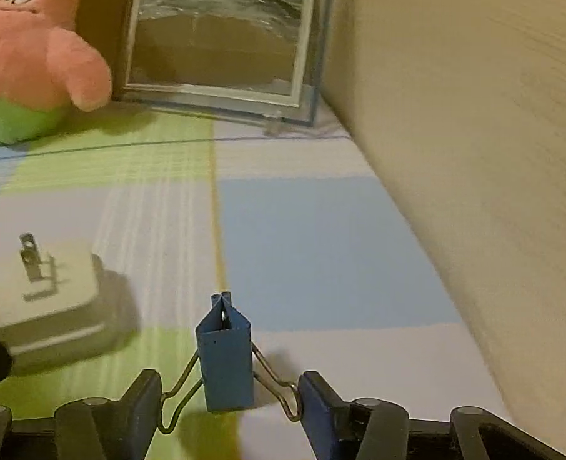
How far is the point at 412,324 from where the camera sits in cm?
21.4

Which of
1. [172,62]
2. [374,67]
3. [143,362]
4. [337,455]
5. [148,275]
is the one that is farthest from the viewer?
[172,62]

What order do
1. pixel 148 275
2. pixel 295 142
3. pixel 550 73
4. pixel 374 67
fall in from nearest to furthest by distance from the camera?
pixel 550 73 → pixel 148 275 → pixel 374 67 → pixel 295 142

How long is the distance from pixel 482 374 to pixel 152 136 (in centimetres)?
31.7

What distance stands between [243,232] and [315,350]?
9.7cm

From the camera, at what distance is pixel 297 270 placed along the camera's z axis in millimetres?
246

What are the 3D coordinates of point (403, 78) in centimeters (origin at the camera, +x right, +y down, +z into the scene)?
(8.0, -9.9, 28.9)

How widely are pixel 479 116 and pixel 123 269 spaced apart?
0.652 ft

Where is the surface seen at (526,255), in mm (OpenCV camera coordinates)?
(101, 8, 173)

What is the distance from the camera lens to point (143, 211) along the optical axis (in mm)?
291

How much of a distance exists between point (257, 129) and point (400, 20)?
0.540 ft

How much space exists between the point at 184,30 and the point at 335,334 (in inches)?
12.77

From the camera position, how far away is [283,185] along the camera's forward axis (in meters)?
0.320

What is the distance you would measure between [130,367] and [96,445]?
12.4cm

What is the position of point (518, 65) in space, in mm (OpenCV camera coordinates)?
(99, -69, 169)

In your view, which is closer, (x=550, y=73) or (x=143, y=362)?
(x=550, y=73)

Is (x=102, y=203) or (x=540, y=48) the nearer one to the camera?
(x=540, y=48)

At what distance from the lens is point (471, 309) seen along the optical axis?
0.217 metres

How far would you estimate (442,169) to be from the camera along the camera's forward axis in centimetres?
24.9

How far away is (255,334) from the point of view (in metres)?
0.207

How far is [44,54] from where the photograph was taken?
34.5 cm

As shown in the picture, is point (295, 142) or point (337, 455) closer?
point (337, 455)

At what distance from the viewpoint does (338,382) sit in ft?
0.609
